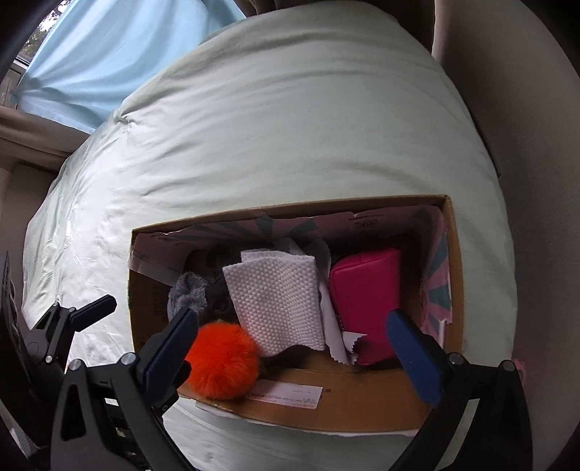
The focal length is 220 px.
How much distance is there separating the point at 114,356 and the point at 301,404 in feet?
1.556

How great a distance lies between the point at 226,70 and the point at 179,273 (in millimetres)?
379

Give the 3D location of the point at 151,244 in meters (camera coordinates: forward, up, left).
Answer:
(0.223, -0.001, 0.160)

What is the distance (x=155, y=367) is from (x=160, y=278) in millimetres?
201

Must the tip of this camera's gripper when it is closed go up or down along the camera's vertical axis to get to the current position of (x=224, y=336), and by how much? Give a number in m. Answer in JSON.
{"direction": "down", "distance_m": 0.039}

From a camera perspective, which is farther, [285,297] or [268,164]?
[268,164]

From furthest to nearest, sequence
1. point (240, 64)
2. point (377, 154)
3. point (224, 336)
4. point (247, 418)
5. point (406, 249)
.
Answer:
point (240, 64), point (377, 154), point (406, 249), point (224, 336), point (247, 418)

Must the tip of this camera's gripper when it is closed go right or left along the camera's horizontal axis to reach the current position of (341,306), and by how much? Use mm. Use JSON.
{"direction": "right", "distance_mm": 38}

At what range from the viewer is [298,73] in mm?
264

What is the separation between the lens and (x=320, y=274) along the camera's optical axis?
17.2 cm

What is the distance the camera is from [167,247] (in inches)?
9.45

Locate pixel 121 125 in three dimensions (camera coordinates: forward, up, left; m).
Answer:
(0.463, 0.364, 0.514)

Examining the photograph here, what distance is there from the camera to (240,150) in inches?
11.00

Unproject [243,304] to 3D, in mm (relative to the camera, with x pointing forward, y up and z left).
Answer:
(180, -51, 39)

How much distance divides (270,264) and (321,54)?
331mm

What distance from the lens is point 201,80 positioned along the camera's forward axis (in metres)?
0.343

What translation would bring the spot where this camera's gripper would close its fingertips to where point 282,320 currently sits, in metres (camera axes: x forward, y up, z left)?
(0.049, -0.027, 0.007)

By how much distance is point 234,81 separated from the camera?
1.011 ft

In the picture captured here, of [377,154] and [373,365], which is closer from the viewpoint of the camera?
[373,365]

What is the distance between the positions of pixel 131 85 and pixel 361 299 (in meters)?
1.121

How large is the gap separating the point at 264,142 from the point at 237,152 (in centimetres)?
4.1

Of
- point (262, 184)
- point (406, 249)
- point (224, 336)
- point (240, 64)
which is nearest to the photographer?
point (224, 336)

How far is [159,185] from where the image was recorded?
1.094ft

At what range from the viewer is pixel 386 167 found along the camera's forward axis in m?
0.209

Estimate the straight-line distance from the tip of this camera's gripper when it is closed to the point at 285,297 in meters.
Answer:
0.044

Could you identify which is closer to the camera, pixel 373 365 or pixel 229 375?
pixel 229 375

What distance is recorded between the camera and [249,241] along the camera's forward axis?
208mm
